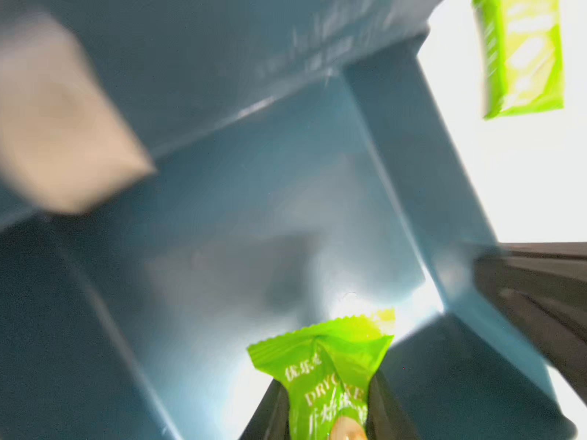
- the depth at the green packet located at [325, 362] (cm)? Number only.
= 7.9
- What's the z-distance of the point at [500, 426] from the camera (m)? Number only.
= 0.124
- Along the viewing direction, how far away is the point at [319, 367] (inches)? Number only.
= 3.1
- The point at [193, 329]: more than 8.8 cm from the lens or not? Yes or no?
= yes
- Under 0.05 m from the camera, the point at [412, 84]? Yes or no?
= no
